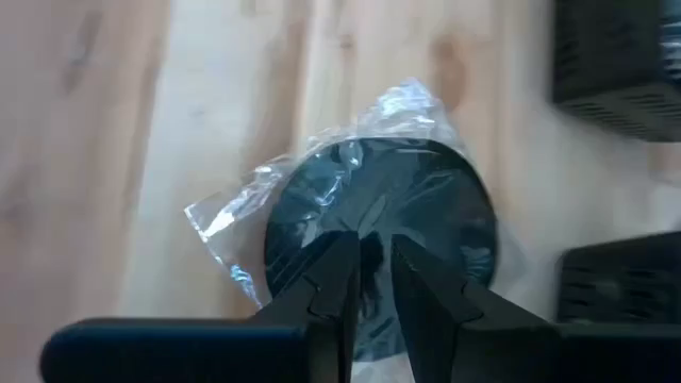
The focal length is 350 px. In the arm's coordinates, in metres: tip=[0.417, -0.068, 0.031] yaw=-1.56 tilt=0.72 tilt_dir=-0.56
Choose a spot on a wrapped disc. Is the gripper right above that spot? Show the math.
Wrapped disc: at (379, 239)
Going straight down, the gripper lands at: (365, 256)
Gap right in the image ≈ 0.005 m
Gap up in the image ≈ 0.006 m
Image right, in the arm's axes = (cos(yaw), sin(yaw)) = (cos(-1.56), sin(-1.56)) = (0.011, -1.000)
Image up, in the arm's axes = (-sin(yaw), cos(yaw)) = (1.000, 0.011)
Move = gap right × image right + gap up × image up = 0.005 × (0.011, -1.000) + 0.006 × (1.000, 0.011) = (0.006, -0.005) m
New position = tip + move = (0.417, -0.068) + (0.006, -0.005) = (0.423, -0.073) m
Length of the move = √(0.006² + (-0.005)²) = 0.008 m
Lined up (within 0.02 m)? 0.008 < 0.02, so yes
